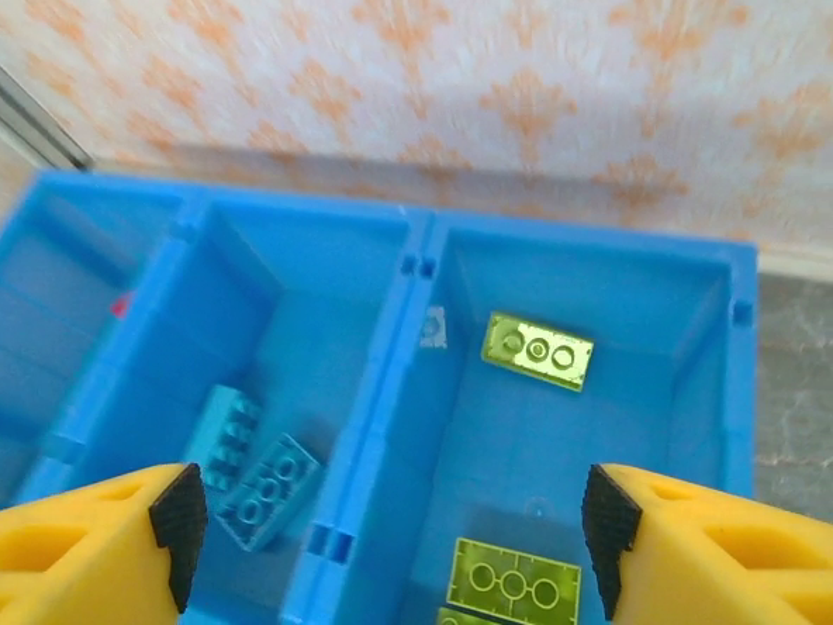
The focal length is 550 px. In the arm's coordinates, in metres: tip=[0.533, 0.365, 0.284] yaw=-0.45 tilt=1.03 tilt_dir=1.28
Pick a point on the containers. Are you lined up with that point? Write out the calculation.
Containers: pixel (407, 308)
Spot straight below the gripper: (505, 579)
Offset right in the picture ≈ -0.028 m
Offset up in the picture ≈ 0.113 m
Picture right, in the arm's axes = (cos(yaw), sin(yaw)) = (cos(-0.45), sin(-0.45)) = (0.900, -0.435)
Picture up, in the arm's axes = (-sin(yaw), cos(yaw)) = (0.435, 0.900)
Move = offset right × picture right + offset up × picture up = -0.028 × (0.900, -0.435) + 0.113 × (0.435, 0.900) = (0.024, 0.114) m
New position = tip + move = (0.533, 0.365) + (0.024, 0.114) = (0.557, 0.479) m
Length of the move = √(0.024² + 0.114²) = 0.116 m
Lined up (within 0.02 m)? 0.116 ≥ 0.02, so no
